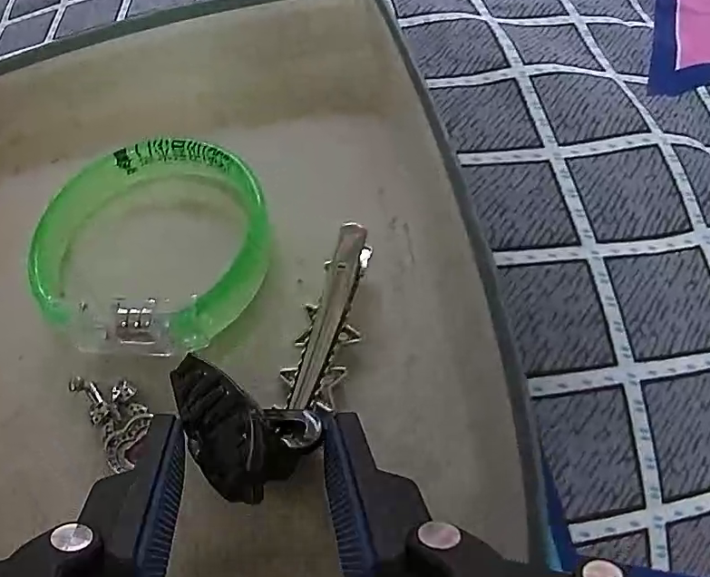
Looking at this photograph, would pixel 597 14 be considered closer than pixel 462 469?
No

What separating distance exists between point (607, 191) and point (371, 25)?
99 millimetres

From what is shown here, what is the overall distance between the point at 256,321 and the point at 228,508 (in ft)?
0.17

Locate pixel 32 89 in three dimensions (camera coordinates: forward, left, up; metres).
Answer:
(0.187, 0.126, 0.082)

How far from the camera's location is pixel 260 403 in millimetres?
141

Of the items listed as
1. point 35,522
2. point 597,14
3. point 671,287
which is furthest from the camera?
point 597,14

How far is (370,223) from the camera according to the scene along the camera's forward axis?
168mm

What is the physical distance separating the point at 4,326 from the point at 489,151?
0.562 ft

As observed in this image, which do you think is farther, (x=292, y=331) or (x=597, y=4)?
(x=597, y=4)

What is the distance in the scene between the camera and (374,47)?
0.618 feet

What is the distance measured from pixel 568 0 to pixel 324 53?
129 millimetres

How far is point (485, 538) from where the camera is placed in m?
0.12

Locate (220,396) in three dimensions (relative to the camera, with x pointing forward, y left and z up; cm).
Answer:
(12.6, 3.1, -2.5)

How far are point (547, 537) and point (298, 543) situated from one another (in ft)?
0.20

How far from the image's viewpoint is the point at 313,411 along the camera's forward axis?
0.435ft

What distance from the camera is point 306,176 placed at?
0.18 meters

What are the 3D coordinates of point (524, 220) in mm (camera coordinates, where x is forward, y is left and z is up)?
(169, -54, 21)

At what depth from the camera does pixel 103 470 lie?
0.13m

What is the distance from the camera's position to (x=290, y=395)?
0.451 feet

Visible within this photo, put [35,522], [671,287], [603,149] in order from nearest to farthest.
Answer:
[35,522], [671,287], [603,149]

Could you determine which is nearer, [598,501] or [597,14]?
[598,501]

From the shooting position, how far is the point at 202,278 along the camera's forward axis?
16.0cm

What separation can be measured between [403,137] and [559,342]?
8.0 centimetres
